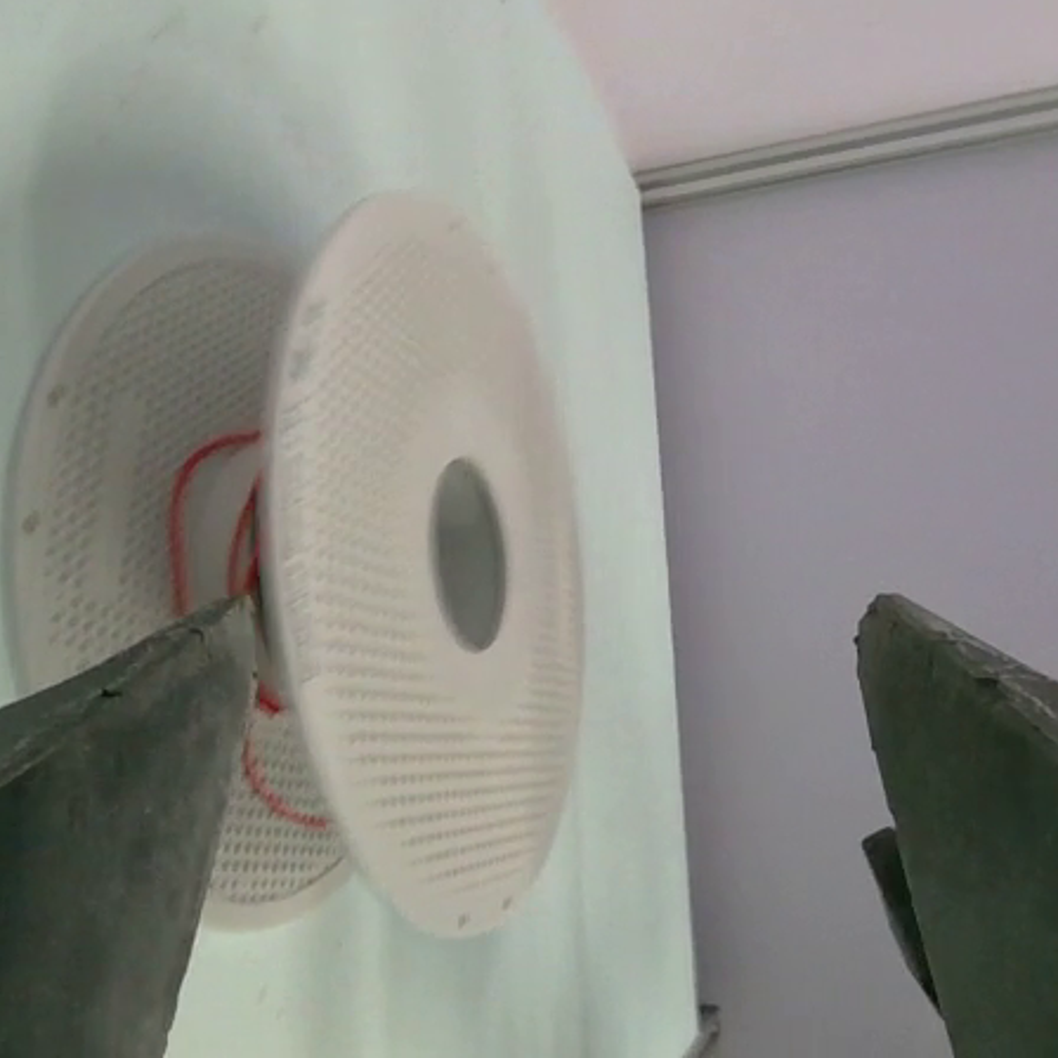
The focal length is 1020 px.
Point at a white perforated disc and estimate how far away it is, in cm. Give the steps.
Position in the image: (433, 669)
Edge pixels: (411, 196), (432, 932)
Apparent size = √((432 - 411)² + (932 - 196)²) = 736 px
Real size ≈ 18.2 cm
Depth = focal length × real size / apparent size = 1020 × 18.2 / 736 = 25.2 cm
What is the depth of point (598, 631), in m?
0.624
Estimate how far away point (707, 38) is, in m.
0.772
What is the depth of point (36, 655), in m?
0.216
